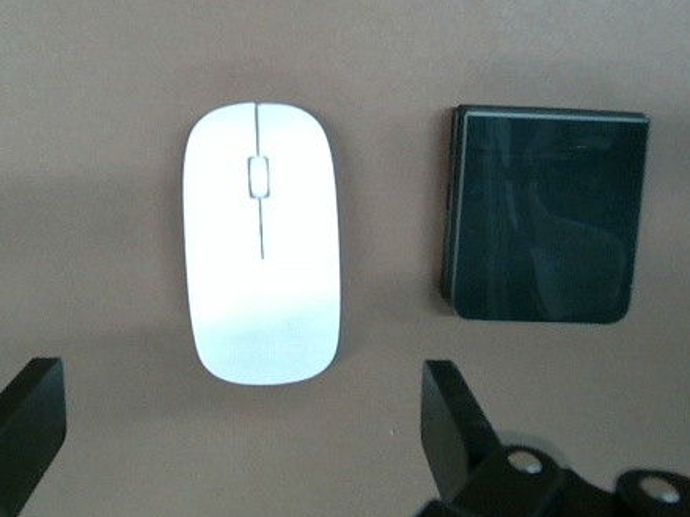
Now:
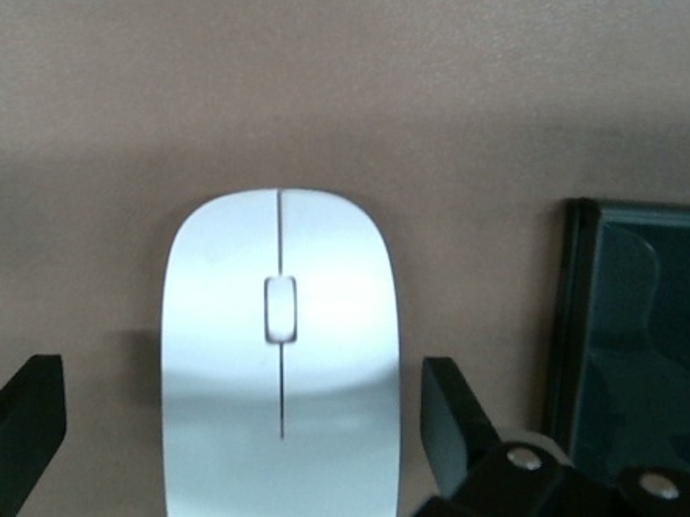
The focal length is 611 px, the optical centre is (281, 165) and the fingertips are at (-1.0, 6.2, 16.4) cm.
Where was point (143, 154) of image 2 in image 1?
[165, 86]
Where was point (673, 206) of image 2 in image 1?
[517, 107]
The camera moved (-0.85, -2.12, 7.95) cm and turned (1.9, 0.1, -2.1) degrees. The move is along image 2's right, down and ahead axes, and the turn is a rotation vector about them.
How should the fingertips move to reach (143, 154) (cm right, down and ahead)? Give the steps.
In image 1: (165, 86)
Lens distortion: small
Without the rotation = (165, 86) rotated by (-1.9, -0.1, 2.1) degrees = (167, 102)
Parallax in y = 102 − 154 = -52 px
Pixels from centre = 102 − 165 = -63 px
Depth = (focal length × move down − pixels from centre × move ahead) ÷ parallax = (611 × (-2.12) − (-63) × 7.95) ÷ (-52) = (-1295.32 − (-500.85)) ÷ (-52) = -794.47 ÷ (-52) = 15.3 cm
Right of the camera = (x − centre x) × depth ÷ focal length = (143 − 281) × 15.3 ÷ 611 = -3.5 cm
Down from the camera = (y − centre y) × depth ÷ focal length = (154 − 165) × 15.3 ÷ 611 = -0.3 cm
From the fingertips = (right, down, depth) − fingertips = (-3.5, -0.3, 15.3) − (-1.0, 6.2, 16.4) = (-2.5, -6.5, -1.1) cm
Would closing now pinch that exact spot? no
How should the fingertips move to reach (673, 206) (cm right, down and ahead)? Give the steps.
In image 1: (517, 107)
Lens distortion: small
Without the rotation = (517, 107) rotated by (-1.9, -0.1, 2.1) degrees = (517, 136)
Parallax in x = 517 − 673 = -156 px
Pixels from centre = 517 − 281 = 236 px
Depth = (focal length × move right − pixels from centre × move ahead) ÷ parallax = (611 × (-0.85) − 236 × 7.95) ÷ (-156) = (-519.35 − 1876.2) ÷ (-156) = -2395.55 ÷ (-156) = 15.4 cm
Right of the camera = (x − centre x) × depth ÷ focal length = (673 − 281) × 15.4 ÷ 611 = 9.9 cm
Down from the camera = (y − centre y) × depth ÷ focal length = (206 − 165) × 15.4 ÷ 611 = 1.0 cm
From the fingertips = (right, down, depth) − fingertips = (9.9, 1.0, 15.4) − (-1.0, 6.2, 16.4) = (10.9, -5.2, -1.0) cm
Would closing now pinch that exact spot? no
